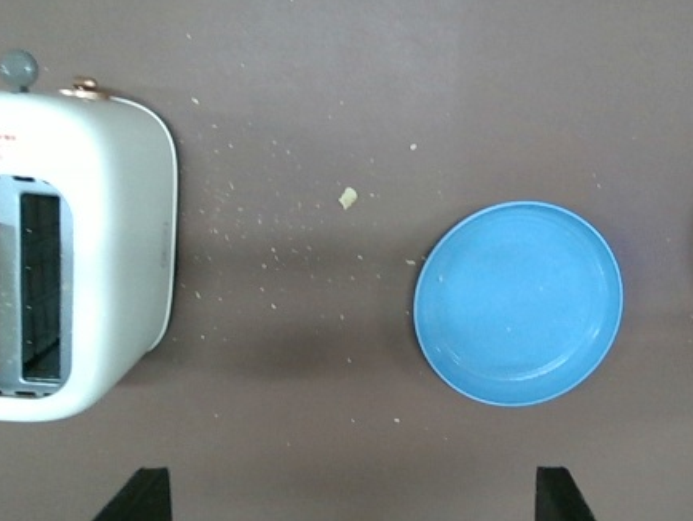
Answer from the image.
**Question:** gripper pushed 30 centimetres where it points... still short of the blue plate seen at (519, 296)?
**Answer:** yep

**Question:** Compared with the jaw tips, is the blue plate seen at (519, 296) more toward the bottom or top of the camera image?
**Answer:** top

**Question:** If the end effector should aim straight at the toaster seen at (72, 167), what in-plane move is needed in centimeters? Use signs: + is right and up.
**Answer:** -19.5, 9.3

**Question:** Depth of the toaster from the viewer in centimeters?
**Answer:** 39.1

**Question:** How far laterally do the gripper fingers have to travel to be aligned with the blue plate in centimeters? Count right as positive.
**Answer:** 12.9

